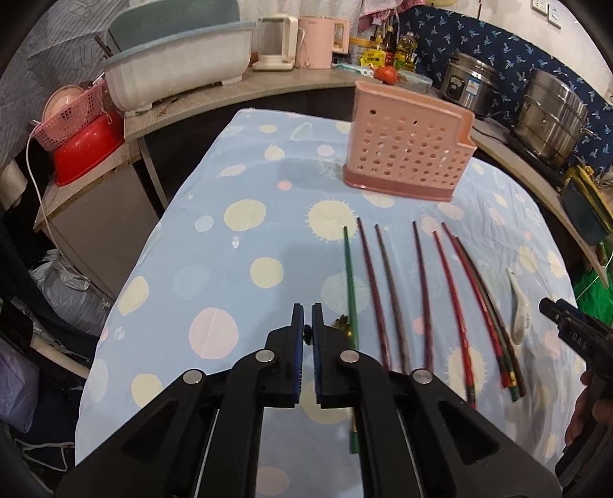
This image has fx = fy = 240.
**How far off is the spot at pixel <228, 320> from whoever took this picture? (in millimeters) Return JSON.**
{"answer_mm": 200}

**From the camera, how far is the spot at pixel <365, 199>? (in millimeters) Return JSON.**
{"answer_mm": 313}

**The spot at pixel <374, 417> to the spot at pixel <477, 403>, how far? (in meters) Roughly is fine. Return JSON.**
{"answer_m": 0.22}

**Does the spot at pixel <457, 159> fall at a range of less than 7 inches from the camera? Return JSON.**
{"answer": false}

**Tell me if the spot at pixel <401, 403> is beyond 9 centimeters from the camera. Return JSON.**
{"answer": false}

